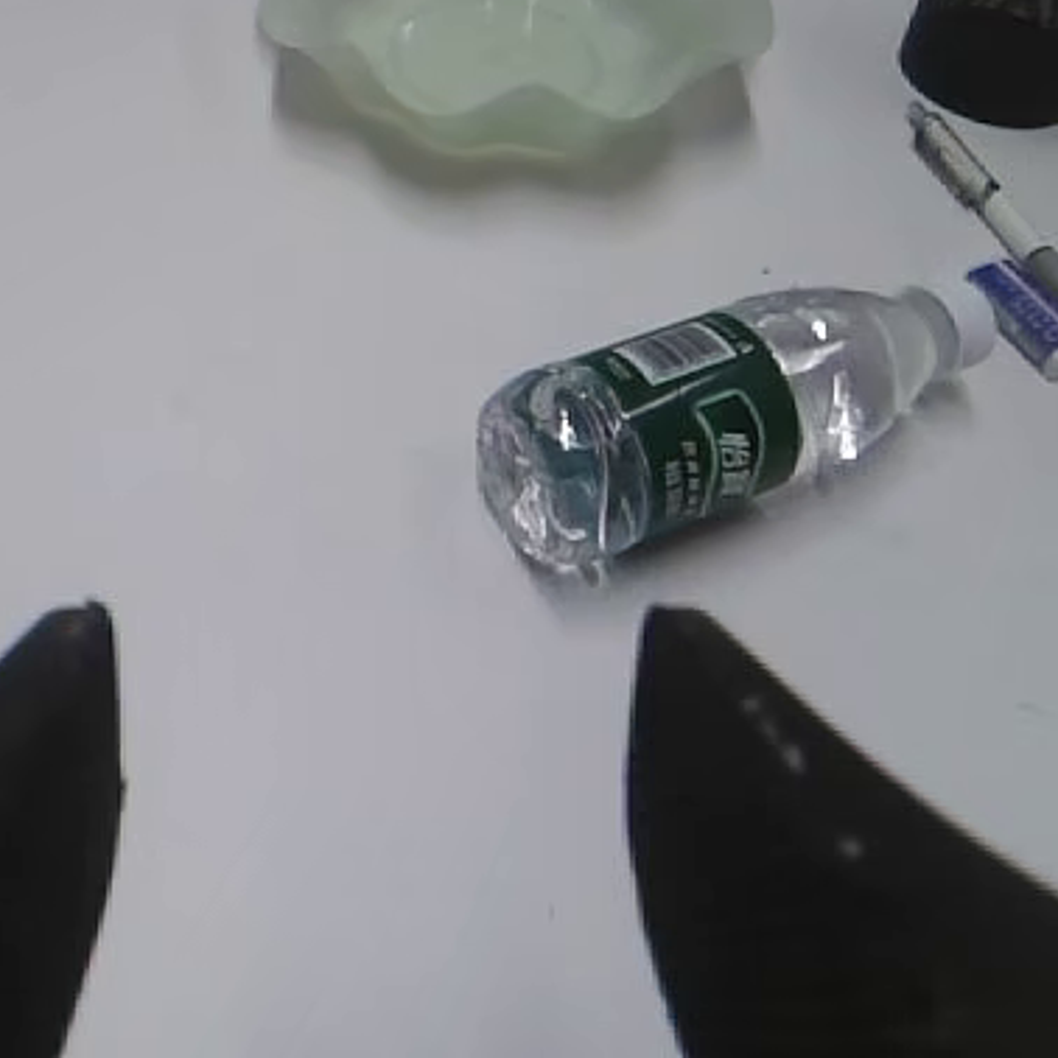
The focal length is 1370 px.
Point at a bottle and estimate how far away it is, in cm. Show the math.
Pixel: (636, 440)
Edges: (703, 316), (771, 488)
Span in pixels = √((771 - 703)² + (488 - 316)²) = 185 px
Physical span ≈ 5.5 cm
Depth = focal length × physical span / span in pixels = 1370 × 5.5 / 185 = 40.7 cm
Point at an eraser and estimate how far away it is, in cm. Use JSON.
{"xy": [1048, 337], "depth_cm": 48.8}
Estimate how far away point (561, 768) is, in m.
0.38
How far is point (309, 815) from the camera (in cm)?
36.2
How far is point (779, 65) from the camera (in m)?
0.61
